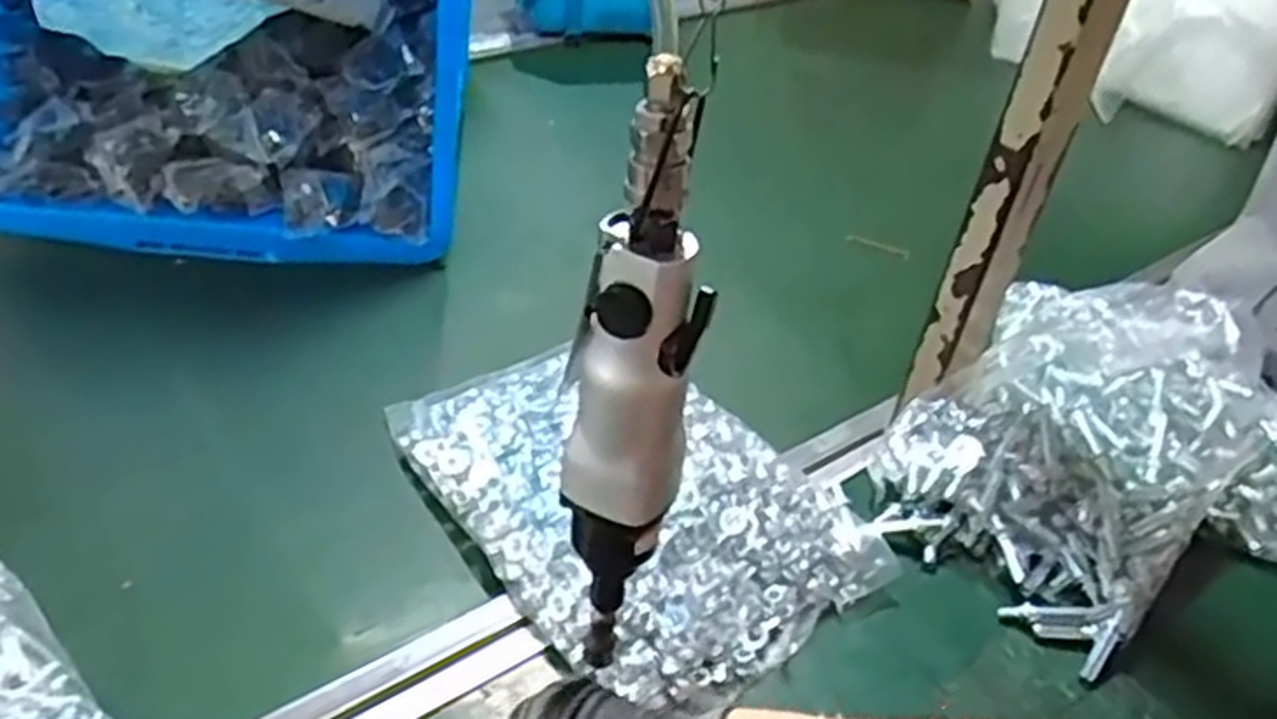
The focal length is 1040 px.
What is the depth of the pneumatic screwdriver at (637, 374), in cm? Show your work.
Opposite edges: (696, 91), (586, 662)
Physical span across the view ≈ 24.6 cm
Span in pixels = √((696 - 586)² + (662 - 91)²) = 581 px
Depth = focal length × physical span / span in pixels = 1040 × 24.6 / 581 = 44.0 cm
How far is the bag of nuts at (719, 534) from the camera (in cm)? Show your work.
Opposite edges: (532, 357), (769, 672)
Physical span across the view ≈ 23.9 cm
Span in pixels = √((769 - 532)² + (672 - 357)²) = 394 px
Depth = focal length × physical span / span in pixels = 1040 × 23.9 / 394 = 63.1 cm
